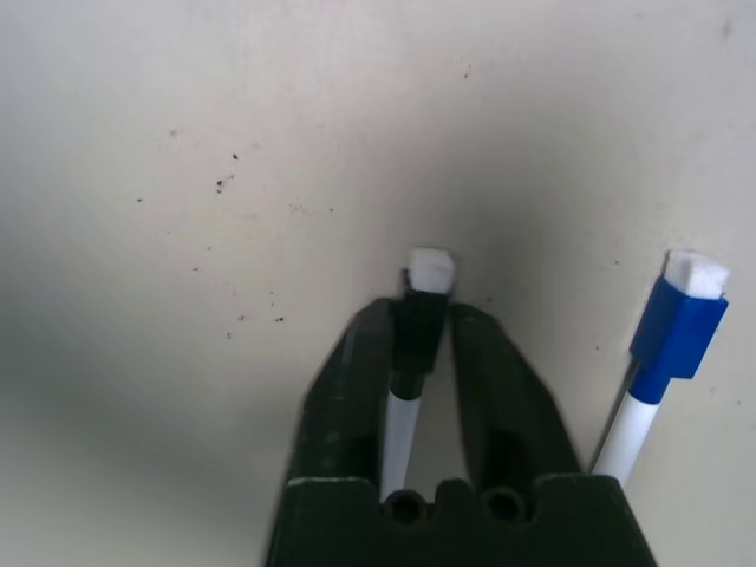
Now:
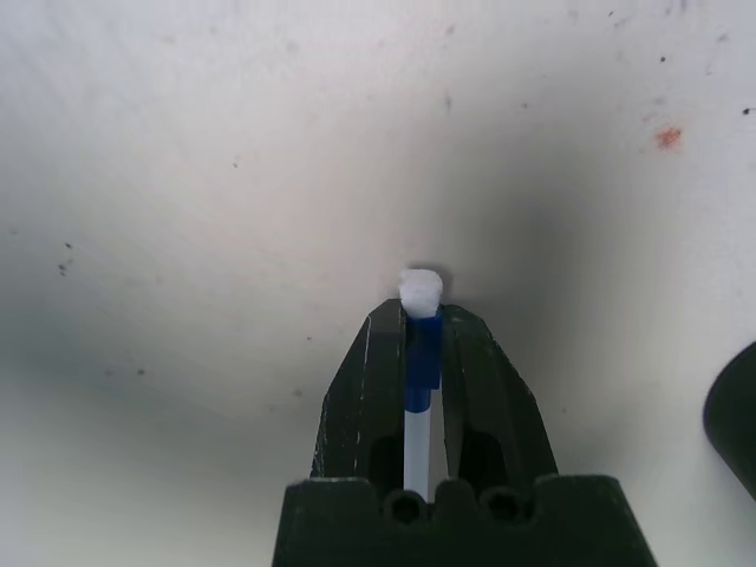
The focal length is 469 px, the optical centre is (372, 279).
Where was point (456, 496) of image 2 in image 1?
on the gripper
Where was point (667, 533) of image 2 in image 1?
out of view
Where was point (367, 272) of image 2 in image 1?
[615, 233]
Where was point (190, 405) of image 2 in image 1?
hidden
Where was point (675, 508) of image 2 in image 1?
out of view
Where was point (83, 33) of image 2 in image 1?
out of view
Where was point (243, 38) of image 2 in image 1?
out of view
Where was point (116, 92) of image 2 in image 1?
out of view
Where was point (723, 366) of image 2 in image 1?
out of view
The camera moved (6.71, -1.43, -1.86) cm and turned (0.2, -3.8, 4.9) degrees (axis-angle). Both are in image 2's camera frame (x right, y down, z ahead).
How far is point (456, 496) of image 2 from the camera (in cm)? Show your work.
Same point in image 1: it moves with the camera, so can't triangulate
Estimated depth ≈ 6.1 cm
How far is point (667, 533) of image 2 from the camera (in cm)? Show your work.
Same point in image 1: out of view, so can't triangulate
Estimated depth ≈ 16.7 cm
